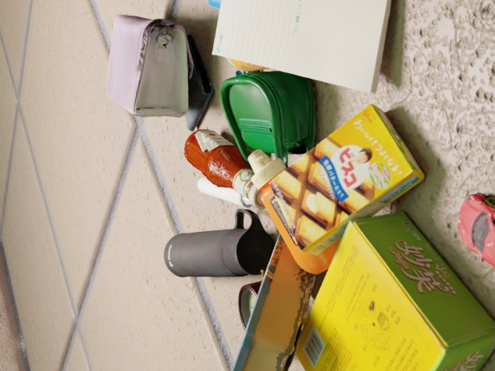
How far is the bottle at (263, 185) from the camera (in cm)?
78.7
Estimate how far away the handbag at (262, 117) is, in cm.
85.6
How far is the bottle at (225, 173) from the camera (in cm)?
96.4
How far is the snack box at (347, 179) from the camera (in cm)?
70.9
